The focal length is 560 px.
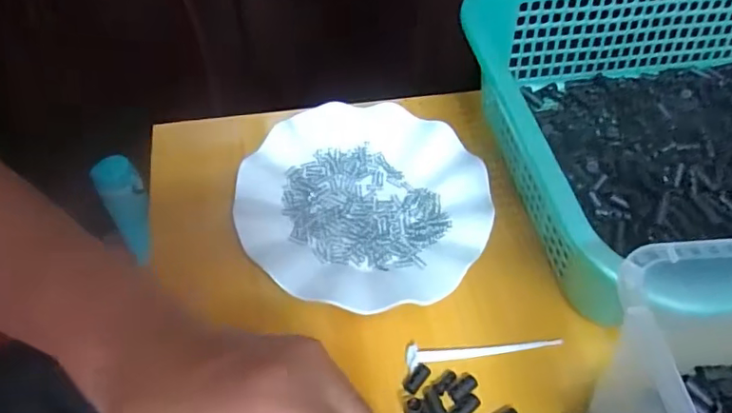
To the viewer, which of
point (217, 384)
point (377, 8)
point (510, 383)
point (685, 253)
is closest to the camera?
point (217, 384)

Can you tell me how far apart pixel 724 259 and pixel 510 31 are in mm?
285

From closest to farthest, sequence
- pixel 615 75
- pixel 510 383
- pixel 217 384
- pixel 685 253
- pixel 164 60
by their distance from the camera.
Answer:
pixel 217 384 → pixel 685 253 → pixel 510 383 → pixel 615 75 → pixel 164 60

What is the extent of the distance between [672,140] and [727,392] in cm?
20.6

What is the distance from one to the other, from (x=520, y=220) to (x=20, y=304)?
0.333 meters

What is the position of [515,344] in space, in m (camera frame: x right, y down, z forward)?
(0.097, 0.089, 0.363)

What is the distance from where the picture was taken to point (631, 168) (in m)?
0.420

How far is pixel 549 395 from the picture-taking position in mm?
345

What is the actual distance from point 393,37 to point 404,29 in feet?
0.075

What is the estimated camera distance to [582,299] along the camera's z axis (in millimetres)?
375

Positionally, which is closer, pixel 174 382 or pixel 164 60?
pixel 174 382

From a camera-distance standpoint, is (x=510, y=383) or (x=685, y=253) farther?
(x=510, y=383)

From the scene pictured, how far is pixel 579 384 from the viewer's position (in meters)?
0.349

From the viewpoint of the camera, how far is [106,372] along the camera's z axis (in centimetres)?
23.0

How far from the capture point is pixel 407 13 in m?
0.820

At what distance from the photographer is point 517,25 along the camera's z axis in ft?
1.547

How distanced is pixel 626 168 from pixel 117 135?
0.858 metres

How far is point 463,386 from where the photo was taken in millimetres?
344

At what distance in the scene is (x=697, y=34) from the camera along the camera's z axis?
511 mm

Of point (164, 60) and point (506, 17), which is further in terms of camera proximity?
point (164, 60)

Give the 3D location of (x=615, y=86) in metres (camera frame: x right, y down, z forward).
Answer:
(0.229, -0.110, 0.513)

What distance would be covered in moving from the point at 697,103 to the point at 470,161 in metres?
0.216

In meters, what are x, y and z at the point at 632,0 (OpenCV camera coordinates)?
(0.227, -0.175, 0.475)
